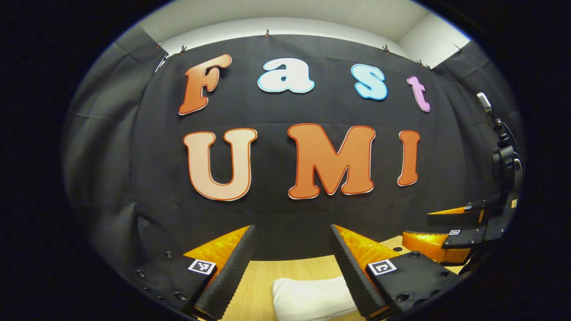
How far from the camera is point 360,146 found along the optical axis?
1.713 ft

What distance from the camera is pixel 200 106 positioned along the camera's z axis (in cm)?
51.6

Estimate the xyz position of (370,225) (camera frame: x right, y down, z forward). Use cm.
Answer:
(35.6, 31.3, 53.4)

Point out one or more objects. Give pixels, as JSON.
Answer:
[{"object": "wooden table", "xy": [259, 283]}]

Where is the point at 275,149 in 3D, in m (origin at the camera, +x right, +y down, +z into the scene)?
(-0.034, -0.041, 0.530)

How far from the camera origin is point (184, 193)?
0.55 m

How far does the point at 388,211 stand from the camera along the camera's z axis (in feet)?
1.74

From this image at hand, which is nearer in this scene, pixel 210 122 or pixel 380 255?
pixel 380 255

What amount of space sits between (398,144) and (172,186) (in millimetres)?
995

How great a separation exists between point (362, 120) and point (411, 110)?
29.4 centimetres

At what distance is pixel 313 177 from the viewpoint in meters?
0.52

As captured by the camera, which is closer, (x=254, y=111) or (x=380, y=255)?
(x=380, y=255)

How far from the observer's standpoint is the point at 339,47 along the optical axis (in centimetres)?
51.2

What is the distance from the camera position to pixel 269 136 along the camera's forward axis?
1.729 ft

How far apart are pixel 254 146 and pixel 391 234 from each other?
0.77 metres

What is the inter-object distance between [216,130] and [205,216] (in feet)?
1.32

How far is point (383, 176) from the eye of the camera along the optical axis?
524 millimetres
